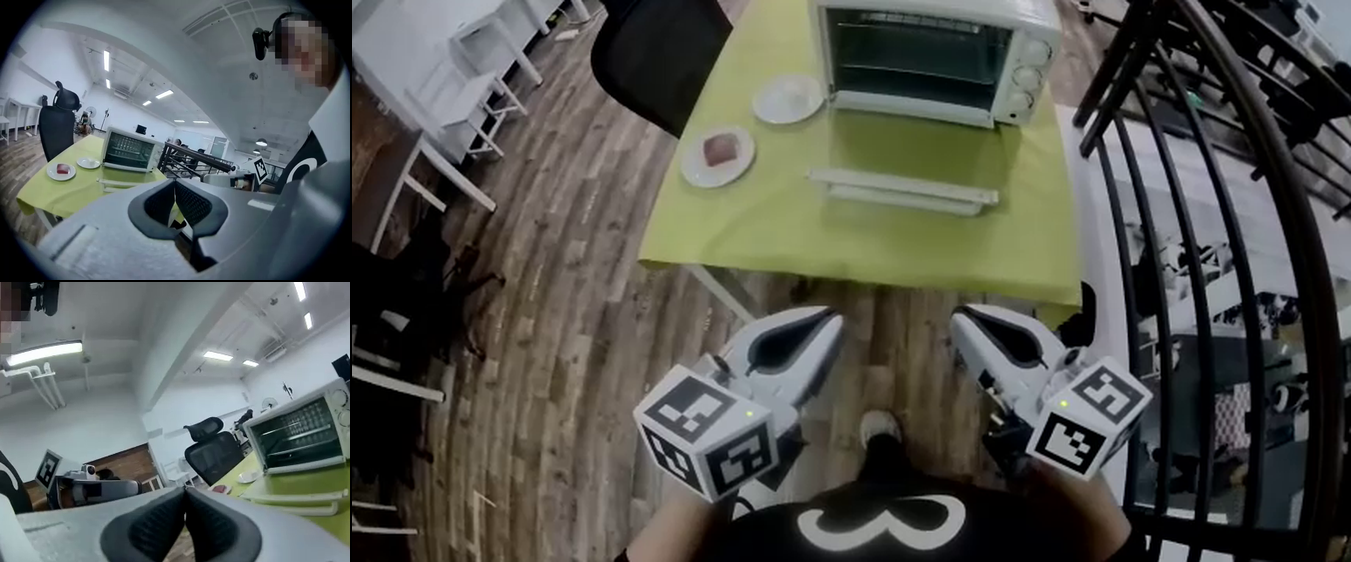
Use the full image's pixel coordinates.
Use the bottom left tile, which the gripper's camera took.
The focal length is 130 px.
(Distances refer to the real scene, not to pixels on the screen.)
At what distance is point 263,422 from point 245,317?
382.9 cm

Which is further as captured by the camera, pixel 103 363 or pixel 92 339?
pixel 103 363

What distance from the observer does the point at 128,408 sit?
314.5cm

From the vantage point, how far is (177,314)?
146.6 cm

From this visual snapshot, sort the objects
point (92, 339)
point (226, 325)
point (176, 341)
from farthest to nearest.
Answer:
point (226, 325), point (92, 339), point (176, 341)

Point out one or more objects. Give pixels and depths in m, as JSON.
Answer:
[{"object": "oven", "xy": [306, 430], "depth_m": 0.476}]

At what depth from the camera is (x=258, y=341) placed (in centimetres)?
387.1

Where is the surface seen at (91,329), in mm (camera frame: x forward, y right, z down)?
(1827, -1473, -1596)

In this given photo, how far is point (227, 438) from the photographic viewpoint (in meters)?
1.015

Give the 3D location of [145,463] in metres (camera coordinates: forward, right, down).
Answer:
(3.021, -0.710, 0.990)

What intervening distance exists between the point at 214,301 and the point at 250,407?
17.893 feet

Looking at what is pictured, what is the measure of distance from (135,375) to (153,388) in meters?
0.953

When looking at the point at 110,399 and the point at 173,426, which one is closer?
the point at 110,399

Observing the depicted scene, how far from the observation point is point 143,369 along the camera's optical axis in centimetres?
261.3

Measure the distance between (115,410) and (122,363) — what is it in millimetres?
1111

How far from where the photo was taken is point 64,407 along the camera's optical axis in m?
2.482

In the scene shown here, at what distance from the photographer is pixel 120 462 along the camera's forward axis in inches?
109.69

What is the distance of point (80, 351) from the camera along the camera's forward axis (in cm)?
163.9
